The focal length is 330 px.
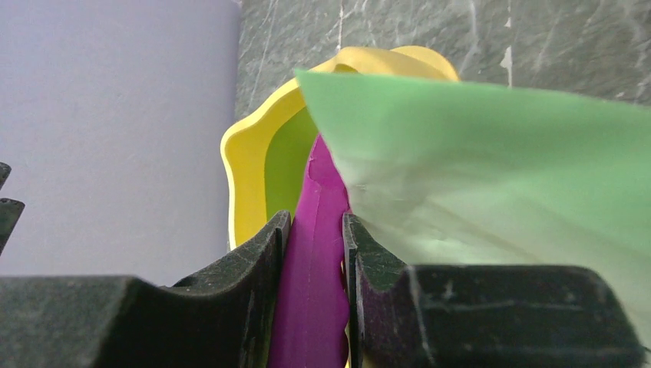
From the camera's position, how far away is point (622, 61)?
263mm

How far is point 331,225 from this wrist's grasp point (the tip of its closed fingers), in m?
0.013

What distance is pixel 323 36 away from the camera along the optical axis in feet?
1.664

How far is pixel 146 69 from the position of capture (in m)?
0.574

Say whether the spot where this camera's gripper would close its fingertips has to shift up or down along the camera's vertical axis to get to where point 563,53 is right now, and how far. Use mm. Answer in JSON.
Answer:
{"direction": "up", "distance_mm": 133}

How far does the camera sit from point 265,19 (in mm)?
623

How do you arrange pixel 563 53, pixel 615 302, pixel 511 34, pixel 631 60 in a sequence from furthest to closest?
pixel 511 34 → pixel 563 53 → pixel 631 60 → pixel 615 302

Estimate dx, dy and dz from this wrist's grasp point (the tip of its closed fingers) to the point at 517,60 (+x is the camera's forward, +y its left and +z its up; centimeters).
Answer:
(16.8, -18.4, 13.5)

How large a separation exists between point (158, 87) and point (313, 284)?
0.600 m

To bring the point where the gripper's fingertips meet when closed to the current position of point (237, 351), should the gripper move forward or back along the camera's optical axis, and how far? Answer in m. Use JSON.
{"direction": "back", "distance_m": 0.074}

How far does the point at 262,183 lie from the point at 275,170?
0.027 metres

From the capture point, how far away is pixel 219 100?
0.668m

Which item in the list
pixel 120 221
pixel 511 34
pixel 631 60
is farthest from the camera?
pixel 120 221

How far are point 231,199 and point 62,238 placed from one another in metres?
0.305

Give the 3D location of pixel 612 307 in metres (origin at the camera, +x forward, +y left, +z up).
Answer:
(0.033, -0.028, -0.012)

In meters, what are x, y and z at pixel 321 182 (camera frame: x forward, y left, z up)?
(0.166, 0.005, 0.000)

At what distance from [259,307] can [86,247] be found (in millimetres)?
544

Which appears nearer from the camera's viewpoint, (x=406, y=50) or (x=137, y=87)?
(x=406, y=50)

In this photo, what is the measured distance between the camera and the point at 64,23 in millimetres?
493

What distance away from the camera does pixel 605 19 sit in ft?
0.896

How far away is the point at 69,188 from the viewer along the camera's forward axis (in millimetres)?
488

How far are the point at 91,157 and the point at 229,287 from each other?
56.6 centimetres

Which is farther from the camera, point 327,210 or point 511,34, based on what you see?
point 511,34

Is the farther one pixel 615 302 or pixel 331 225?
pixel 331 225

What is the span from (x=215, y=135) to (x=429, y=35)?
1.465 ft

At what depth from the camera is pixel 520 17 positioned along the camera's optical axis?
317 millimetres

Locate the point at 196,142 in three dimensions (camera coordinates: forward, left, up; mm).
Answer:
(632, 256, 77)
